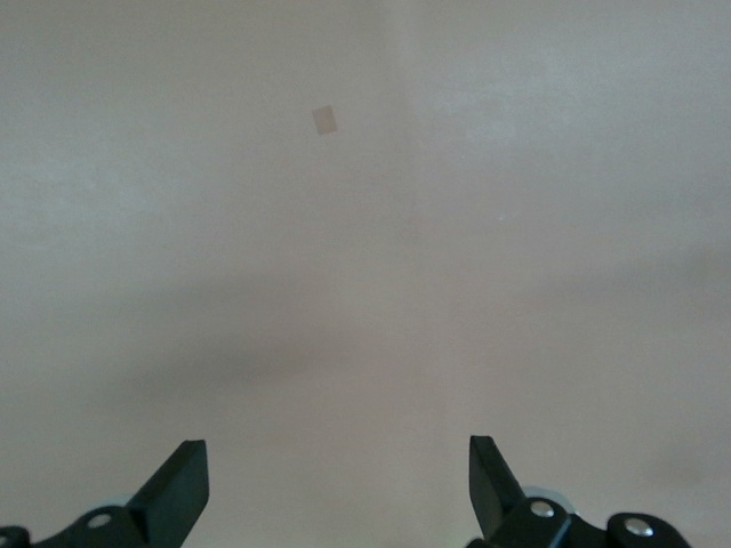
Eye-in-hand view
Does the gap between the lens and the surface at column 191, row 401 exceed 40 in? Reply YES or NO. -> NO
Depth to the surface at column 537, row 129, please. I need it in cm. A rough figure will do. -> The depth is 52 cm.
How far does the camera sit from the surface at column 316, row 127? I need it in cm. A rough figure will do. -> About 52 cm.
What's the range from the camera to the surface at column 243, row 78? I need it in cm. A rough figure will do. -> Somewhere near 51 cm.
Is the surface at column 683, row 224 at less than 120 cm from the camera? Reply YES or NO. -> YES
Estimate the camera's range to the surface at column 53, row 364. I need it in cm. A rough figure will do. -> It's about 58 cm away.
